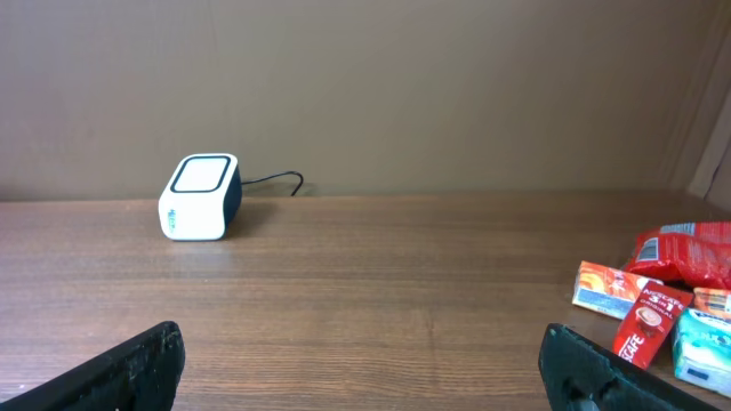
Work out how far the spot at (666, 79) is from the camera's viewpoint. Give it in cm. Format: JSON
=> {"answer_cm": 55.1}
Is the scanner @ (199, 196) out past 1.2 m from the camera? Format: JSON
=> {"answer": false}
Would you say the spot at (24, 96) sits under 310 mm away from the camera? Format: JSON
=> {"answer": false}
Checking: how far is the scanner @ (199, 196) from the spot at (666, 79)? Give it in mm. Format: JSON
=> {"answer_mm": 700}
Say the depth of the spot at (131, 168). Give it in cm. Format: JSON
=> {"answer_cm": 63.4}
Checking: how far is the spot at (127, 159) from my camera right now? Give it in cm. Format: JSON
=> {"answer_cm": 62.7}
